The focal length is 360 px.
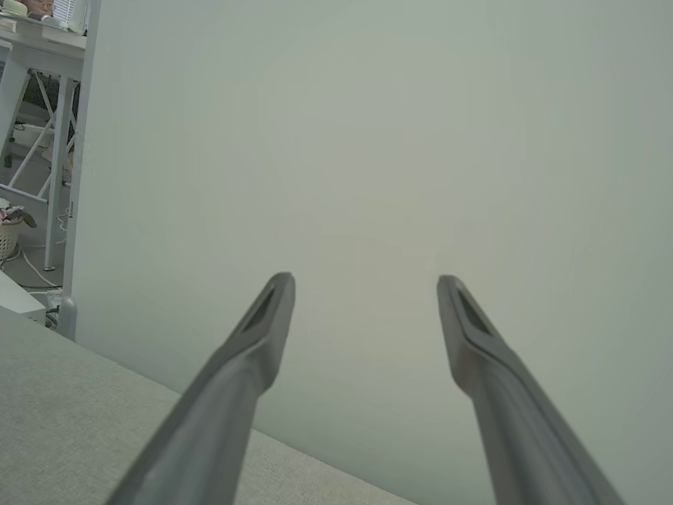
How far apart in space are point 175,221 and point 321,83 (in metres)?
0.354

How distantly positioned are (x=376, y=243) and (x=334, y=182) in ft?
0.360

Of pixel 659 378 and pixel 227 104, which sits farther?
pixel 227 104

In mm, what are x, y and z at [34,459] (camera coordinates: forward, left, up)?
(318, 267, -182)

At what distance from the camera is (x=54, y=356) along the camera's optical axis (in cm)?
46.0

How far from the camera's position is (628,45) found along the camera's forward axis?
0.384 metres

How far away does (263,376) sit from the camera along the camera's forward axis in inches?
3.39

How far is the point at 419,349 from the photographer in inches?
20.85

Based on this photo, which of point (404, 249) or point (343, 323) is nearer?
point (404, 249)

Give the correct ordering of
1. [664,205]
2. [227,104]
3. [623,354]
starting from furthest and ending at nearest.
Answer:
[227,104], [623,354], [664,205]

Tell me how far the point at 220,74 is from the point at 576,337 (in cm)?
64.4

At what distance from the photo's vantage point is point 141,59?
62.5 cm

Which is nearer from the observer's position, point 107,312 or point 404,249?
point 404,249

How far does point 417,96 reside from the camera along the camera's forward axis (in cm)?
47.5

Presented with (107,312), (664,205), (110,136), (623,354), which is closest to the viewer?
(664,205)

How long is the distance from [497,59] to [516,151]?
0.385 feet

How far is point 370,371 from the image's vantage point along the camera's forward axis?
0.564m

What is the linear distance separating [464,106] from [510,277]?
0.234 metres

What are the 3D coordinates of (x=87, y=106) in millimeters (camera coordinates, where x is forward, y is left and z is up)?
(688, 470, 277)

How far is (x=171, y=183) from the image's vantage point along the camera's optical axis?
0.647 m

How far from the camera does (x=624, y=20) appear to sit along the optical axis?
382 millimetres

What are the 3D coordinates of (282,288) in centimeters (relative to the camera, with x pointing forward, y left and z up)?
(10.1, 1.5, -1.0)

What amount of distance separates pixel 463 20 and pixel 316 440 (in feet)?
2.199
